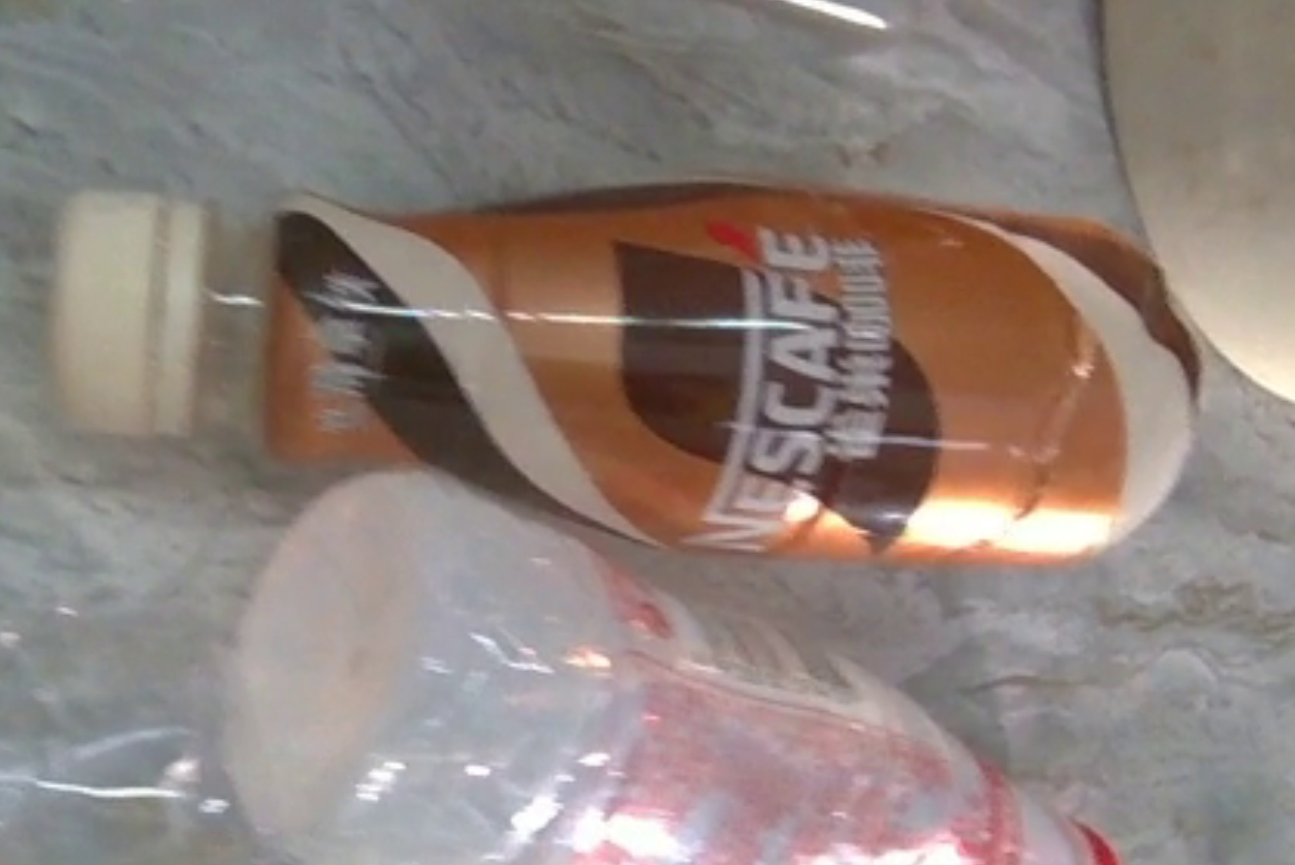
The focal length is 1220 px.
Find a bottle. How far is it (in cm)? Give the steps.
Position in the image: (701, 367)
Edges: (52, 335), (1194, 390)
Size in pixels = sqrt((1194 - 52)^2 + (390 - 335)^2) = 1143 px
Physical size: about 16.1 cm
Distance = focal length * physical size / size in pixels = 1220 * 16.1 / 1143 = 17.2 cm
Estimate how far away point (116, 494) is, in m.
0.188
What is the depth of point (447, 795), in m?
0.155
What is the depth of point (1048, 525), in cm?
17.9
